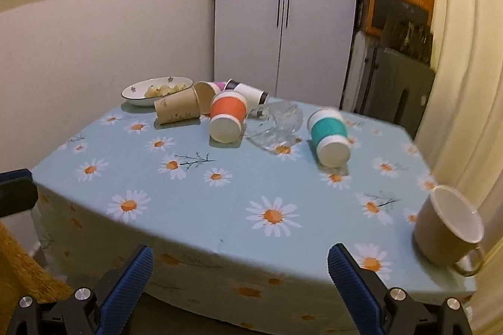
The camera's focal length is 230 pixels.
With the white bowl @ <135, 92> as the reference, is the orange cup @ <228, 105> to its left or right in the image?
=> Right.
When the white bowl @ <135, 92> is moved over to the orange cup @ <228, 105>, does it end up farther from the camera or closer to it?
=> Closer.
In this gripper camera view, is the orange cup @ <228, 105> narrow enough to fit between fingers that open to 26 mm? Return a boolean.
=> False
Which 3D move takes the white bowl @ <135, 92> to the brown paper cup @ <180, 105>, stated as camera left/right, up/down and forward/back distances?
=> Right: 191 mm, then down: 116 mm, then back: 158 mm.
